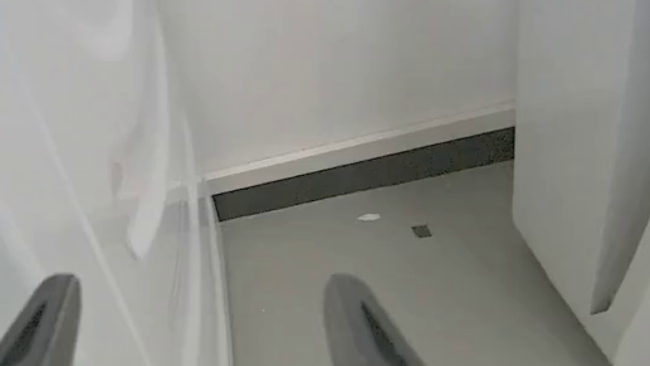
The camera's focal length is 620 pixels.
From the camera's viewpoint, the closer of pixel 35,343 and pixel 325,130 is pixel 35,343.
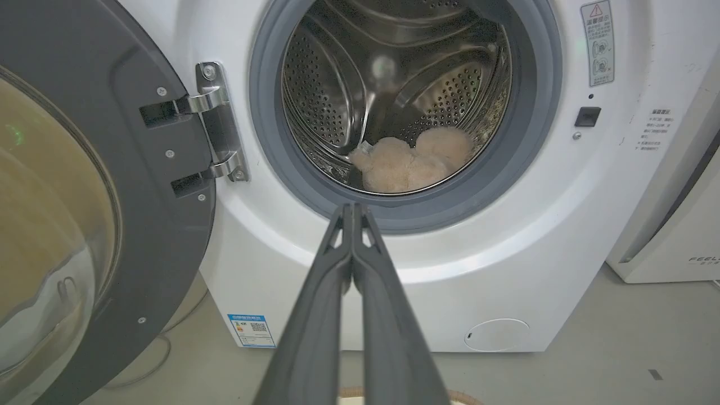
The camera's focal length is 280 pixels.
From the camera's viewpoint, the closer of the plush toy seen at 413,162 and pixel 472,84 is the plush toy seen at 413,162.
